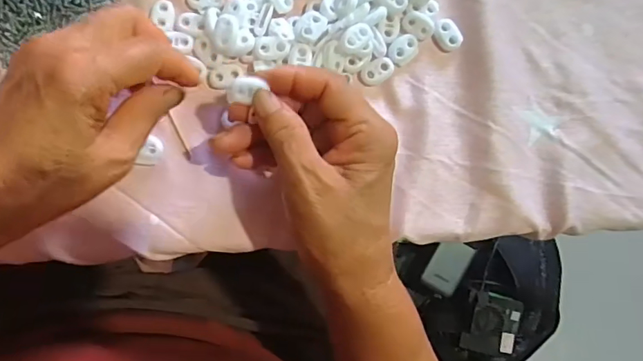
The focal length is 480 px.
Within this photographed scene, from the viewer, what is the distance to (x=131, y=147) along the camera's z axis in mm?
240

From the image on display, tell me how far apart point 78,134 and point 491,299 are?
599 millimetres

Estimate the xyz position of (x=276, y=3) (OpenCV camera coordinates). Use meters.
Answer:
(-0.030, -0.116, 0.306)

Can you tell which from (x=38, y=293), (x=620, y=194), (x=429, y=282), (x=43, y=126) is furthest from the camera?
(x=429, y=282)

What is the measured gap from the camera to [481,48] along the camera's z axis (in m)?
0.331

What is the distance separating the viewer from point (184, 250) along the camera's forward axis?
30.9 centimetres

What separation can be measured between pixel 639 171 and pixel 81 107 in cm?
35.6

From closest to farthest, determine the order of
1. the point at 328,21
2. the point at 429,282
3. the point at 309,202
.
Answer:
the point at 309,202 < the point at 328,21 < the point at 429,282

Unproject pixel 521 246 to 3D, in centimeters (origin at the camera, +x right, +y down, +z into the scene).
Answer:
(27.0, 8.8, 68.6)

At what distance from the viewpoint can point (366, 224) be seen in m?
0.253

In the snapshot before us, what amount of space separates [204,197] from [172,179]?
0.024 metres

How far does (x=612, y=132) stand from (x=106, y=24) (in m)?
0.331

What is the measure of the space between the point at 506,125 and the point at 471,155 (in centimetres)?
3.1

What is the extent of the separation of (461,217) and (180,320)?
219 millimetres

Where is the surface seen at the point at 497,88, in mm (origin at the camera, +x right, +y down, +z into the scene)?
(118, -63, 332)

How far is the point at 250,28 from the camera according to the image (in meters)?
0.304

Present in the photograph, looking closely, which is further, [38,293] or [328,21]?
[38,293]

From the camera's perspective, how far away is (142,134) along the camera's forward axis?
24.8cm

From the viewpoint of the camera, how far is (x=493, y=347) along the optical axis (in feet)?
2.161

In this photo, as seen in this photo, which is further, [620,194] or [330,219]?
[620,194]

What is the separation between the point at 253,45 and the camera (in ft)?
0.989

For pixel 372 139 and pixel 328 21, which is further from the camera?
pixel 328 21

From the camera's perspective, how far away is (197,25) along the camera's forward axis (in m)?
0.301
